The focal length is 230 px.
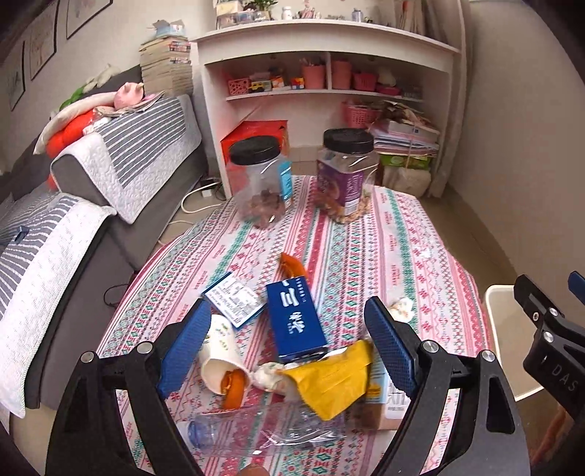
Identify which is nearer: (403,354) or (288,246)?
(403,354)

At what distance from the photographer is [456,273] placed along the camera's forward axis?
0.319 meters

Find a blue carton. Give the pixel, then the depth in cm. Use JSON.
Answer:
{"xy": [295, 322], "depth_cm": 25.1}

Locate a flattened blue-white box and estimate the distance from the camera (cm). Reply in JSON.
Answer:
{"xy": [234, 300], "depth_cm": 30.2}

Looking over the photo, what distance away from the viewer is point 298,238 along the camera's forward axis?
1.357ft

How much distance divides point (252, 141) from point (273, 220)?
0.515 feet

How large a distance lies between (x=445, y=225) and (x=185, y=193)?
1.197 meters

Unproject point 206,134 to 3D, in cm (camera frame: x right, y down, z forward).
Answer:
(-44.7, -59.3, 108.1)

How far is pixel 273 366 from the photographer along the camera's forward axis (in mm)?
217

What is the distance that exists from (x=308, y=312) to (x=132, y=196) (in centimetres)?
68.4

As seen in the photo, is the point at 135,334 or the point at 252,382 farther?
the point at 135,334

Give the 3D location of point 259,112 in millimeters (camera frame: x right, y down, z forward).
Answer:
(-154, -697, 1062)

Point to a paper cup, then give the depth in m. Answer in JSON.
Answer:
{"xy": [221, 353], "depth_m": 0.190}

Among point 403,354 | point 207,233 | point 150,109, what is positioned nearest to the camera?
point 403,354

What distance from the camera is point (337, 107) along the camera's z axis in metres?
1.048

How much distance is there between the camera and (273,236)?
0.419 m

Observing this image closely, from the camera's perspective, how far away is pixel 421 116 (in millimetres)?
731

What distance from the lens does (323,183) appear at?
0.420 metres

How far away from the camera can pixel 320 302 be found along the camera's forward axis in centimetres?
31.5

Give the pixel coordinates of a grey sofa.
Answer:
[73,205]

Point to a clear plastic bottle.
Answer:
(263, 428)

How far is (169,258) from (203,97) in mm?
1003

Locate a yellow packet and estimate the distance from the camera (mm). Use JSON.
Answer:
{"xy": [331, 380], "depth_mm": 191}
